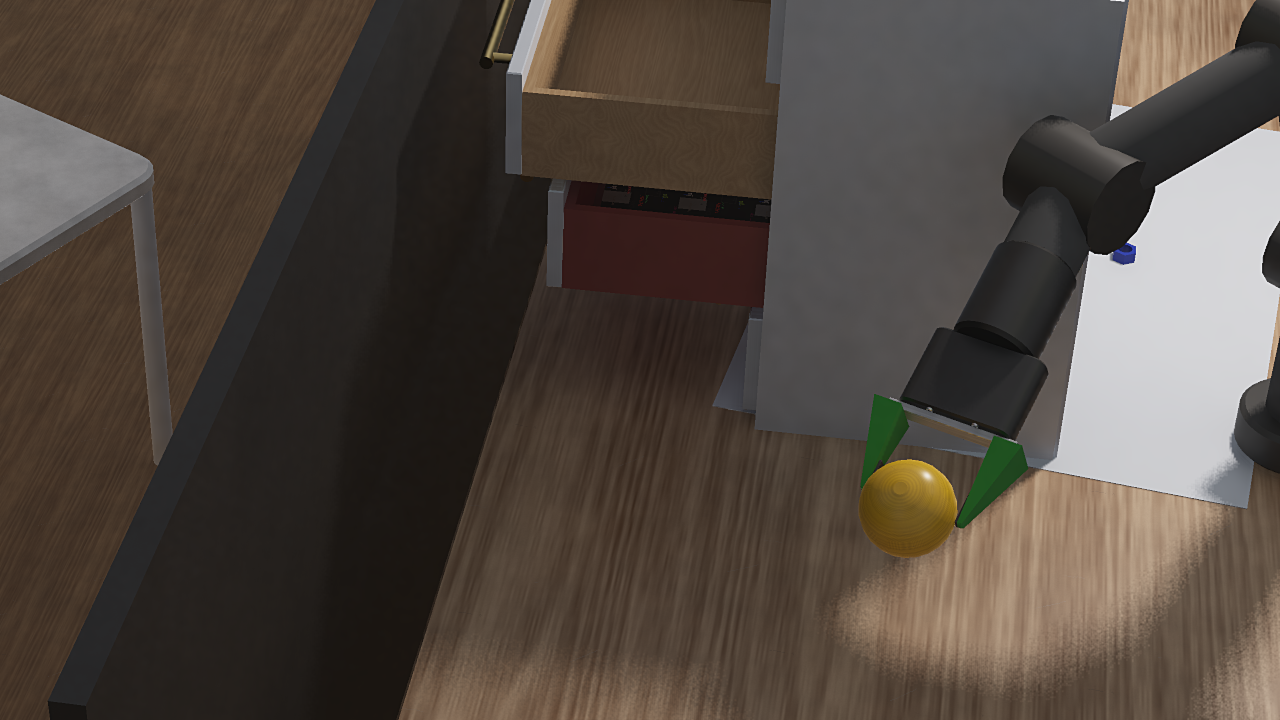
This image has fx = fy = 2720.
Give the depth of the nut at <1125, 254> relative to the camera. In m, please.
Approx. 2.38 metres

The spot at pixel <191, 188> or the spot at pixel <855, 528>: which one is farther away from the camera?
The spot at pixel <191, 188>

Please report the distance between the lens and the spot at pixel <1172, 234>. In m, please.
Approx. 2.43 metres

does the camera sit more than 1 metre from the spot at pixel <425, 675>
Yes

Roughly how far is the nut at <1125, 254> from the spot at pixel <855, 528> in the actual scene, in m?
Approx. 0.45 metres

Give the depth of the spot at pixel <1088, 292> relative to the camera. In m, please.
Approx. 2.35 metres

